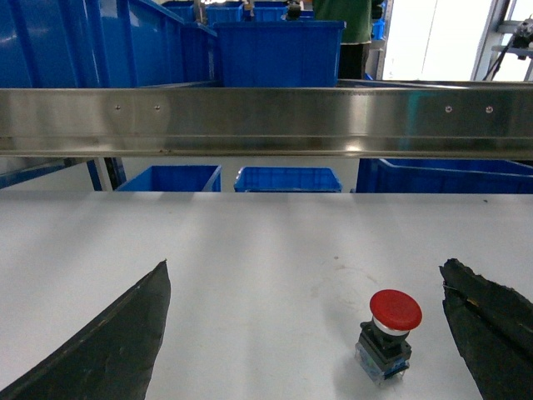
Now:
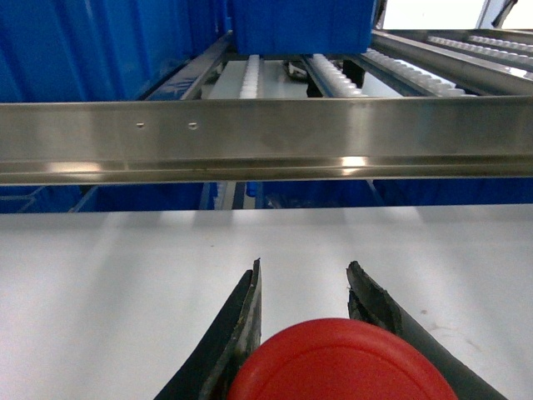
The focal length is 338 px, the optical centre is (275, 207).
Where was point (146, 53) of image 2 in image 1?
[133, 65]
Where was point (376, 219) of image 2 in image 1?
[314, 200]
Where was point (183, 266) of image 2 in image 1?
[143, 224]
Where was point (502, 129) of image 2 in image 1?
[402, 116]
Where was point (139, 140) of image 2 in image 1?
[115, 118]
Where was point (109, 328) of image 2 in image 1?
[71, 259]
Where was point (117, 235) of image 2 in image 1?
[94, 205]
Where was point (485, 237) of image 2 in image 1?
[406, 214]
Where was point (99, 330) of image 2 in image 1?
[62, 260]
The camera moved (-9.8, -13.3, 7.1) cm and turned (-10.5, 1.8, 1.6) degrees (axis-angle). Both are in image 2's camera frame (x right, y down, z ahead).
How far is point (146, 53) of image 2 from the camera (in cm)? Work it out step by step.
Same point in image 1: (133, 65)
Lens distortion: small
Corrected for the turn = (133, 65) rotated by (10.5, -1.8, -1.6) degrees = (100, -13)
Disparity in y = -13 − 53 = -66 px
Pixels from centre = -13 − 207 = -220 px
Depth = (focal length × move down − pixels from centre × move ahead) ÷ disparity = (338 × (-13.3) − (-220) × 7.1) ÷ (-66) = (-4495.4 − (-1562)) ÷ (-66) = -2933.4 ÷ (-66) = 44.4 cm
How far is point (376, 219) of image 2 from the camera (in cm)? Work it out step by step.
Same point in image 1: (314, 200)
Lens distortion: small
Corrected for the turn = (314, 200) rotated by (10.5, -1.8, -1.6) degrees = (303, 136)
Disparity in y = 136 − 219 = -83 px
Pixels from centre = 136 − 207 = -71 px
Depth = (focal length × move down − pixels from centre × move ahead) ÷ disparity = (338 × (-13.3) − (-71) × 7.1) ÷ (-83) = (-4495.4 − (-504.1)) ÷ (-83) = -3991.3 ÷ (-83) = 48.1 cm
